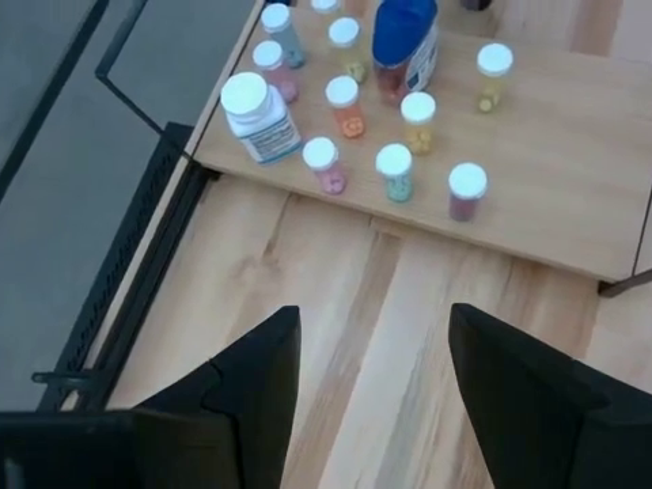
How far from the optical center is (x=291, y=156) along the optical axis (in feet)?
1.382

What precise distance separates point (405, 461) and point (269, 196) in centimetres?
28.3

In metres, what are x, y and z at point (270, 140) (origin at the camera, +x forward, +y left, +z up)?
(0.390, 0.048, 0.091)

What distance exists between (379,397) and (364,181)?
0.193 m

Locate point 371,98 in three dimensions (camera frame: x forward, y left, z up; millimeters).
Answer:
(423, -44, 140)

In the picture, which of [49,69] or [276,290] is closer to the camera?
[276,290]

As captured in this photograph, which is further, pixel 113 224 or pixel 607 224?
pixel 113 224

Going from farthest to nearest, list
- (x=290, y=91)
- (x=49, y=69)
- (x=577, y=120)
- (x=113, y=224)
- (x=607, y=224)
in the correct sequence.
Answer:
(x=49, y=69) → (x=113, y=224) → (x=290, y=91) → (x=577, y=120) → (x=607, y=224)

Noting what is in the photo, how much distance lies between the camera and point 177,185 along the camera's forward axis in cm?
47.1

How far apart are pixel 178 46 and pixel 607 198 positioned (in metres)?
1.678

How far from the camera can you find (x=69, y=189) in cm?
158.4

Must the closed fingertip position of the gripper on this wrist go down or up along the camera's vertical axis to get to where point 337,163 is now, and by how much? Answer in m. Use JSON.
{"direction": "up", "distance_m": 0.085}

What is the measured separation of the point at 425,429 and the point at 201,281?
10.13 inches

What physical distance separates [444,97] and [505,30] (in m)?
0.135

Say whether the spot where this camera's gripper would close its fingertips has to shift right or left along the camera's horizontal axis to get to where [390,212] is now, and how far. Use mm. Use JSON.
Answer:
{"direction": "right", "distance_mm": 44}

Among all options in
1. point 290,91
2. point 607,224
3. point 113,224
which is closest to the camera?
point 607,224

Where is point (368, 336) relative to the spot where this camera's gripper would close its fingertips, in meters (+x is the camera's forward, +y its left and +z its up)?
(0.293, -0.027, -0.064)

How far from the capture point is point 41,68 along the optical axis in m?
1.791

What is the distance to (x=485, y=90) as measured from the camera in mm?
380

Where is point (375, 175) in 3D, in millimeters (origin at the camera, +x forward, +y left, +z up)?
(399, -45, 62)

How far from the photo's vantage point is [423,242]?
41.7 centimetres

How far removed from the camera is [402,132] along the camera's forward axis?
40.5 centimetres

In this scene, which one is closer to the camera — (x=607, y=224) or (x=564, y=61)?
(x=607, y=224)

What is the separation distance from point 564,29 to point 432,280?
0.986ft

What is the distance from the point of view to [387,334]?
39.9 cm

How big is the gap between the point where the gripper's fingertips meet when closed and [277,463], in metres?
0.040

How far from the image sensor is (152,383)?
43.3cm
